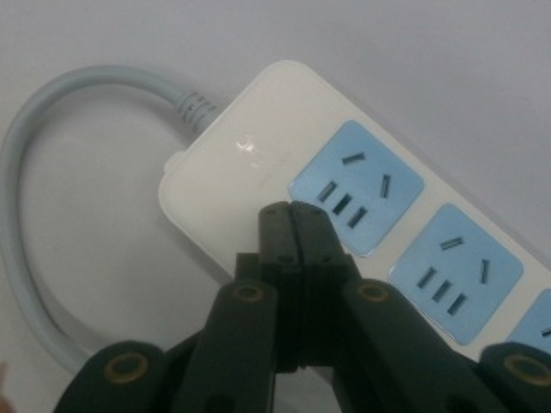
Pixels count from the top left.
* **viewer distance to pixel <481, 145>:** 160 millimeters
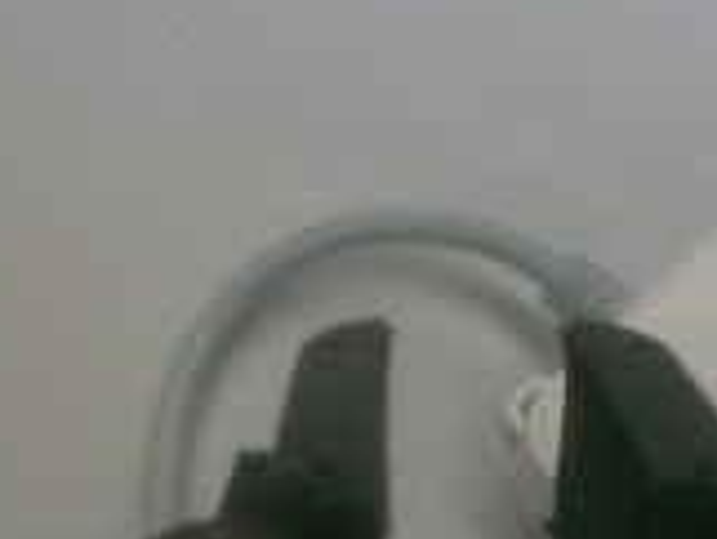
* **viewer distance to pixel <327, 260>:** 206 millimeters
